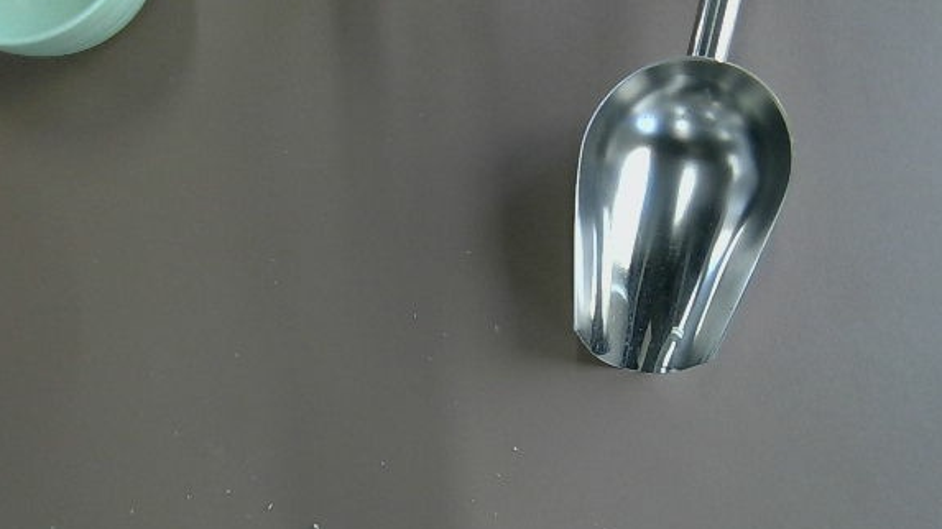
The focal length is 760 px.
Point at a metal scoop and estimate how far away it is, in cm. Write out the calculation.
Pixel: (684, 171)
Endpoints: (578, 169), (789, 176)
Size in the image = √((789 − 578)² + (176 − 169)²) = 211 px
Physical size ≈ 9.8 cm
Depth = focal length × physical size / size in the image = 760 × 9.8 / 211 = 35.3 cm
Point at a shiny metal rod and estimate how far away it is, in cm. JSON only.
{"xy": [712, 10], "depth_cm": 35.2}
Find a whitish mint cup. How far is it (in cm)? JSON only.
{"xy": [15, 13], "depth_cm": 40.6}
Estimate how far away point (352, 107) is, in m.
0.410
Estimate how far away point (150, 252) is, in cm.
41.6
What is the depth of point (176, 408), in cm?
41.3
